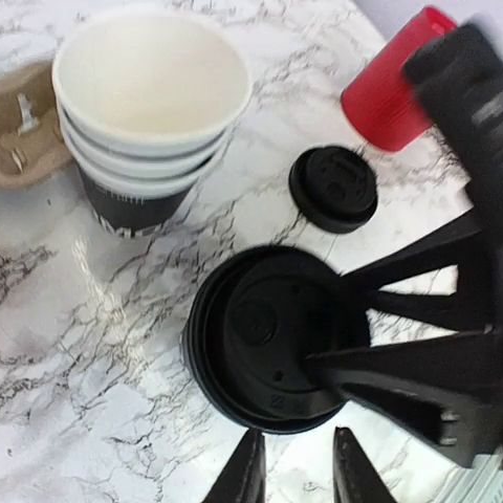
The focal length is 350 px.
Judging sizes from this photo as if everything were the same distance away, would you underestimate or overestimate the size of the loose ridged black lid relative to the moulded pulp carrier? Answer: underestimate
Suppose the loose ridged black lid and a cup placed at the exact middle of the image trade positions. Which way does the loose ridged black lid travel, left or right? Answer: left
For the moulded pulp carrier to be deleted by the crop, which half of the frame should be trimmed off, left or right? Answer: left
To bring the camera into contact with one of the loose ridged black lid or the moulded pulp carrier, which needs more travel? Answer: the loose ridged black lid
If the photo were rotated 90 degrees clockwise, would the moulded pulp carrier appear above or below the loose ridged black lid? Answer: above
